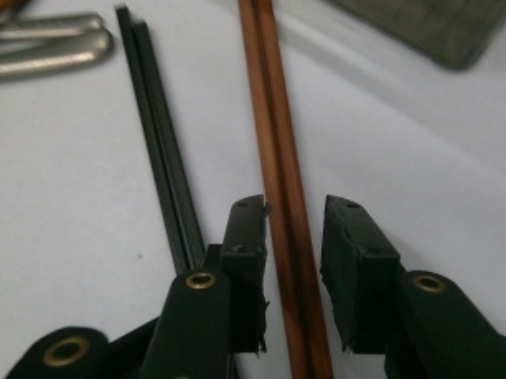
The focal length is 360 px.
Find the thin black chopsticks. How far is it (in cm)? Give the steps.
Position in the image: (160, 157)
Endpoints: (146, 140), (173, 134)
Size in pixels = √((173 − 146)² + (140 − 134)²) = 28 px
True size ≈ 1.1 cm
Depth = focal length × true size ÷ size in pixels = 360 × 1.1 ÷ 28 = 14.1 cm
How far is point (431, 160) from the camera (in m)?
0.138
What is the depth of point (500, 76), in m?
0.152
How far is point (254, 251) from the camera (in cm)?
7.3
